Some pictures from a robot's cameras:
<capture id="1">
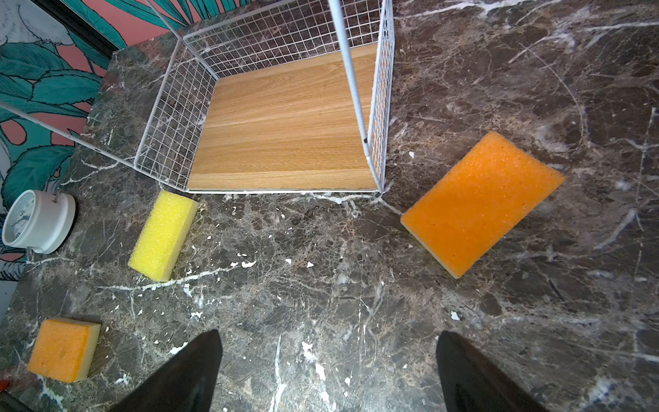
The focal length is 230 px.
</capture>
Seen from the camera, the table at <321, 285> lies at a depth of 0.256 m.
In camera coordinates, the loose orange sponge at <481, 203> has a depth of 0.206 m.
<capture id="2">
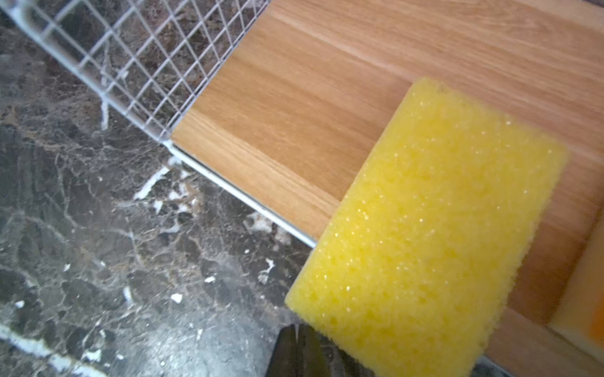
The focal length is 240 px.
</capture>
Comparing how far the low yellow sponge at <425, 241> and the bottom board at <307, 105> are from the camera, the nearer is the low yellow sponge.
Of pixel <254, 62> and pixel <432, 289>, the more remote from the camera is pixel <254, 62>.
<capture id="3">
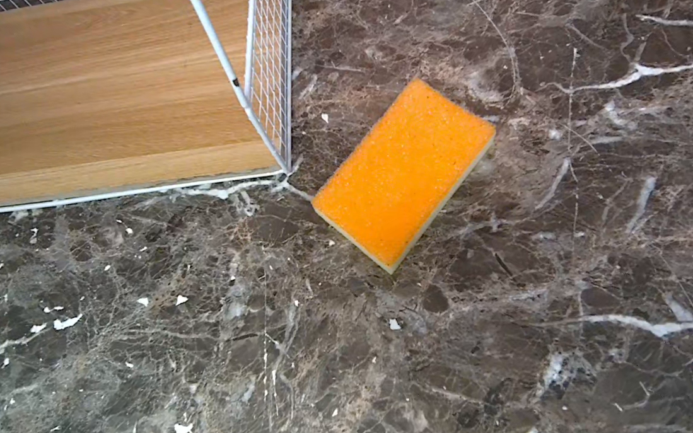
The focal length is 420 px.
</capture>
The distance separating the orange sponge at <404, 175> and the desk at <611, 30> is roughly 0.199 m.
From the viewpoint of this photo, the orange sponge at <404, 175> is 0.283 m away.
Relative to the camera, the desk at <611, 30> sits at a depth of 0.320 m.
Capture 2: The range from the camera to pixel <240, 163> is 0.131 m.
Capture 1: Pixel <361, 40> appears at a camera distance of 0.327 m.
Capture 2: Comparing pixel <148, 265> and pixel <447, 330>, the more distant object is pixel <148, 265>.
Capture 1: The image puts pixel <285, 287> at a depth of 0.270 m.
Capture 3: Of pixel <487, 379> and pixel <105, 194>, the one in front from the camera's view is pixel <487, 379>.
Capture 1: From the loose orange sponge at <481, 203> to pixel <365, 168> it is 0.116 m.
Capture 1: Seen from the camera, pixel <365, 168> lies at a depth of 0.260 m.
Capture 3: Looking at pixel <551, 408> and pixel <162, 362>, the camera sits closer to pixel <551, 408>.
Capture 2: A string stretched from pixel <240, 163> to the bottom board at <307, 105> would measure 0.049 m.
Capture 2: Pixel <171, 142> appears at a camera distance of 0.143 m.
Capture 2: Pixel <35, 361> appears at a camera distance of 0.119 m.
